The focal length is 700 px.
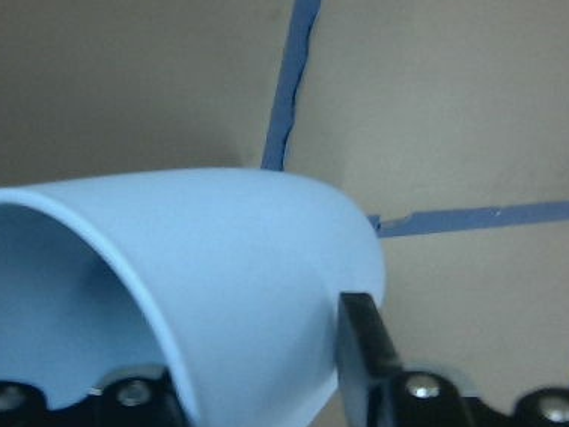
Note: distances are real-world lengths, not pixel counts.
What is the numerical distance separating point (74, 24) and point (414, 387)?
0.14m

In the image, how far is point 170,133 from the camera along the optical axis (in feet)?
0.73

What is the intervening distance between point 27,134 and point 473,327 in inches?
9.75

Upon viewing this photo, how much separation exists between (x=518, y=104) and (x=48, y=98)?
0.20 m

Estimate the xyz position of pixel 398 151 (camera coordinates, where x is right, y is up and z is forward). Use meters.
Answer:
(0.045, 0.025, 0.283)

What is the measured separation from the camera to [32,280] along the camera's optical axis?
18.5cm

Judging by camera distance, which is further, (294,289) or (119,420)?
(294,289)

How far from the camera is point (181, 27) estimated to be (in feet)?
0.69

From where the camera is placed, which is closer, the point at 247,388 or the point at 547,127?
the point at 247,388

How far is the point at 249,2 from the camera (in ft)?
0.72

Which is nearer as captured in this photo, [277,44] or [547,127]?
[277,44]

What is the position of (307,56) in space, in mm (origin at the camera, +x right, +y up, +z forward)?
(8, 54, 240)

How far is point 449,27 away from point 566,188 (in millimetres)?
129

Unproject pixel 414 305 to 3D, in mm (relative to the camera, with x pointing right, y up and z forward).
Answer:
(59, -42, 330)

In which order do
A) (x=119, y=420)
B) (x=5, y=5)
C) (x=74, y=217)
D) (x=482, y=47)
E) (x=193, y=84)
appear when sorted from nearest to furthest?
(x=119, y=420) < (x=74, y=217) < (x=5, y=5) < (x=193, y=84) < (x=482, y=47)

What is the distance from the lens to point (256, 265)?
15.3 cm

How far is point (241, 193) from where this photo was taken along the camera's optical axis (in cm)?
18.0

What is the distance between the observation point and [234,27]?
22.0cm

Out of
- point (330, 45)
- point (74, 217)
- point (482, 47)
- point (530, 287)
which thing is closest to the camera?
point (74, 217)

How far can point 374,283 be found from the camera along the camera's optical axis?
21.2cm

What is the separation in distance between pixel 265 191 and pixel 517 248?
0.666ft

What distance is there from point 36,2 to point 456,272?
22.9cm

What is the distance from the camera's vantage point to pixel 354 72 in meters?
0.25
